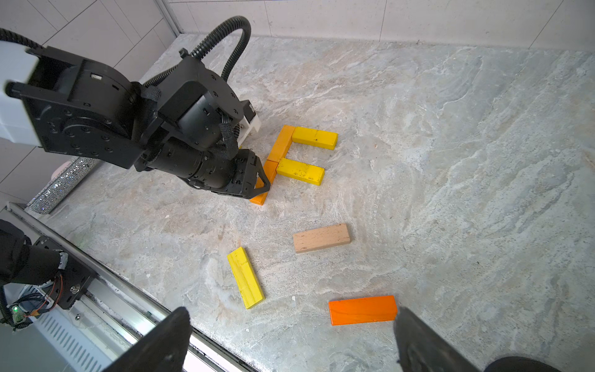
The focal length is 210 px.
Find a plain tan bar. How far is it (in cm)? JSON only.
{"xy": [321, 237], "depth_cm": 34.0}
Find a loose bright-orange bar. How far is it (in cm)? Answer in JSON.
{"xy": [362, 310], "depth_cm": 28.9}
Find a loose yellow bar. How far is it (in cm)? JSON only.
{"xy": [245, 276], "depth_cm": 33.6}
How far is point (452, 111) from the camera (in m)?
0.405
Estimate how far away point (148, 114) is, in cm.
21.7
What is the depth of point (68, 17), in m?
0.550
